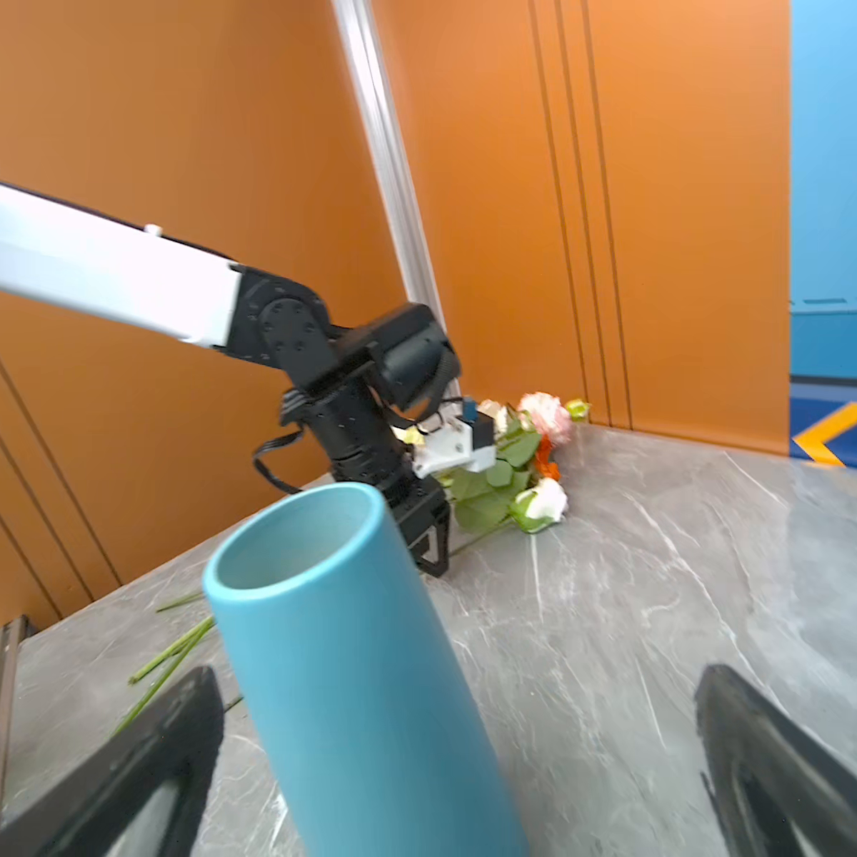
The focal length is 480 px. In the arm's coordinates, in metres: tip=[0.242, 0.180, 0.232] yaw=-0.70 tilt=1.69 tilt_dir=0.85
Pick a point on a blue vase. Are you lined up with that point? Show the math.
Blue vase: at (339, 647)
Spot straight below the gripper: below the picture
Gap right in the picture ≈ -0.048 m
Gap up in the picture ≈ 0.057 m
Picture right, in the arm's axes = (cos(yaw), sin(yaw)) = (cos(-0.70), sin(-0.70)) = (0.765, -0.644)
Picture up, in the arm's axes = (-sin(yaw), cos(yaw)) = (0.644, 0.765)
Move = gap right × picture right + gap up × picture up = -0.048 × (0.765, -0.644) + 0.057 × (0.644, 0.765) = (0.000, 0.075) m
New position = tip + move = (0.242, 0.180) + (0.000, 0.075) = (0.242, 0.255) m
Distance to move = √(0.000² + 0.075²) = 0.075 m
Lined up (within 0.02 m)? 0.075 ≥ 0.02, so no
